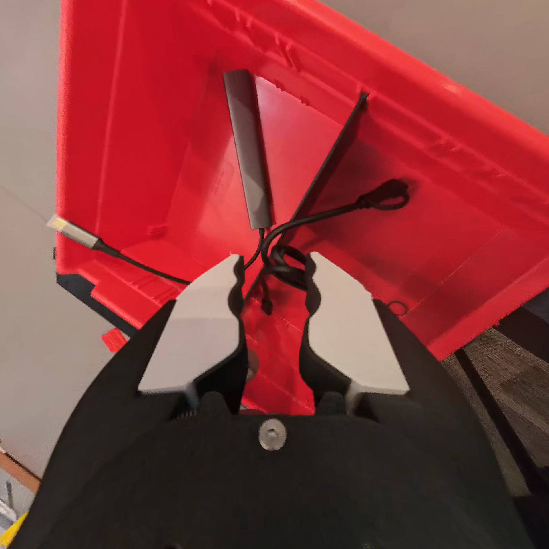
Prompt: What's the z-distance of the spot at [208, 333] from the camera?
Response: Approximately 77 mm.

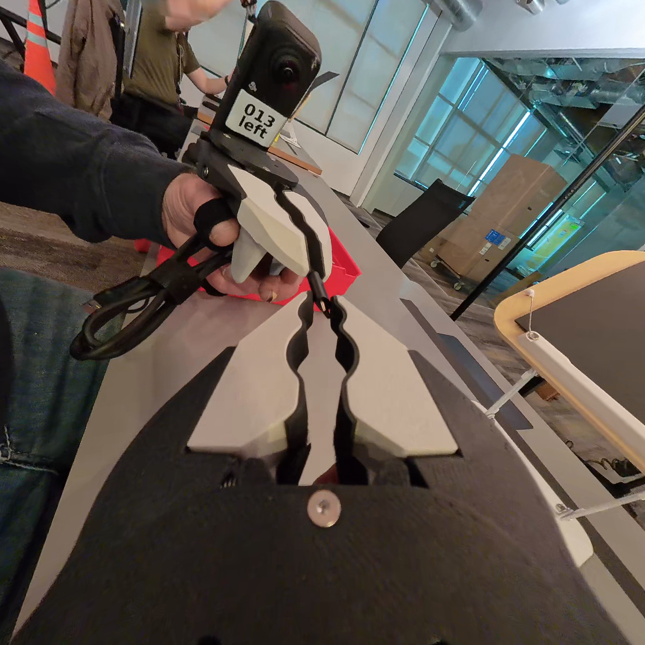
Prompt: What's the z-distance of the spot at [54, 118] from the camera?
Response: Approximately 245 mm.

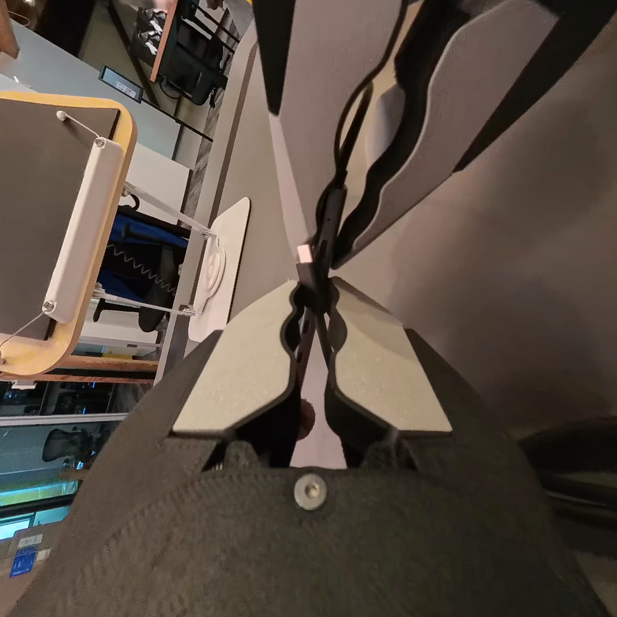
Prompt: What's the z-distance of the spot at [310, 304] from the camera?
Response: Approximately 122 mm.

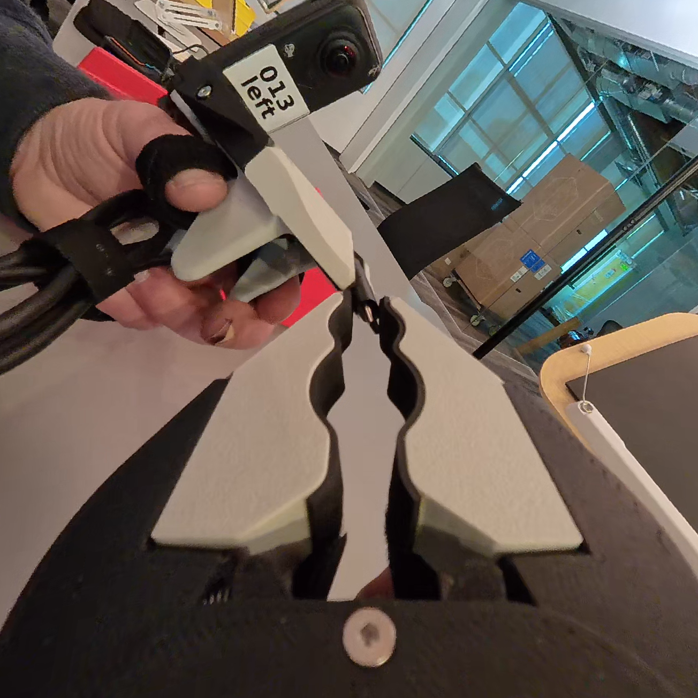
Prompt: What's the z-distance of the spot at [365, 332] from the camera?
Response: Approximately 643 mm.

